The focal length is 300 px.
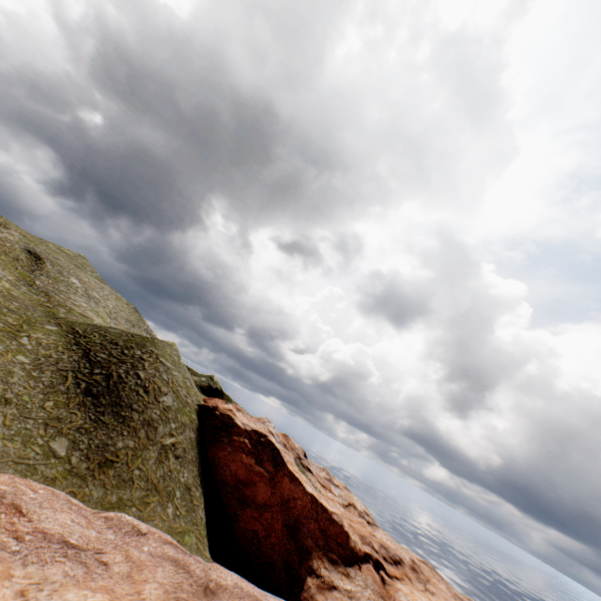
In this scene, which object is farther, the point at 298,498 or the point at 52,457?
the point at 298,498

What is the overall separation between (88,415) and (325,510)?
26.1 meters

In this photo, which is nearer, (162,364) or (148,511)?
(148,511)

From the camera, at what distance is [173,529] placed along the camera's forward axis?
23.2m

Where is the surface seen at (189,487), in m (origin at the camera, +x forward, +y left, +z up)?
(27.64, 10.24, -17.23)

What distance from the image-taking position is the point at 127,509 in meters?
21.2

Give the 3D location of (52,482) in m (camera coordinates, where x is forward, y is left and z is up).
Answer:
(19.09, 15.78, -11.55)

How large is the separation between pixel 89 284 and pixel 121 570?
185ft

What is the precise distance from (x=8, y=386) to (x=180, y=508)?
1625cm

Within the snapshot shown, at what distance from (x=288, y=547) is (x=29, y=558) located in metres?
23.1

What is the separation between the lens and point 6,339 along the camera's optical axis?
25.8 meters

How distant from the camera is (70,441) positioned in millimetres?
22156

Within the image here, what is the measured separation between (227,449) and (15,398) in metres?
19.8

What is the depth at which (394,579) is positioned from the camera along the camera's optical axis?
114 ft

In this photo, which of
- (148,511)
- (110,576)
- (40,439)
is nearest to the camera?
(110,576)

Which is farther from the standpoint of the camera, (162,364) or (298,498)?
(162,364)

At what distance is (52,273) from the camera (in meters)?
51.0

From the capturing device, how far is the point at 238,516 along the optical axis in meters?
30.4

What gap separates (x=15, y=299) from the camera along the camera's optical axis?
33.8m

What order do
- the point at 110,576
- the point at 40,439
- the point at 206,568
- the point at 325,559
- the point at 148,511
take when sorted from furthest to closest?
the point at 325,559 > the point at 148,511 > the point at 40,439 > the point at 206,568 > the point at 110,576

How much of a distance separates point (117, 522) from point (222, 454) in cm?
1549

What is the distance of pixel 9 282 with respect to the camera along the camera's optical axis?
37875mm

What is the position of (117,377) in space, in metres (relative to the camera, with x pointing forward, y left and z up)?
(29.22, 17.76, -7.44)
